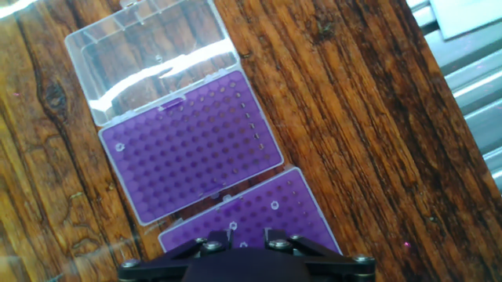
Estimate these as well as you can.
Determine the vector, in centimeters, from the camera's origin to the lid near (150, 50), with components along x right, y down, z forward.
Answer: (-9.2, -7.8, 31.9)
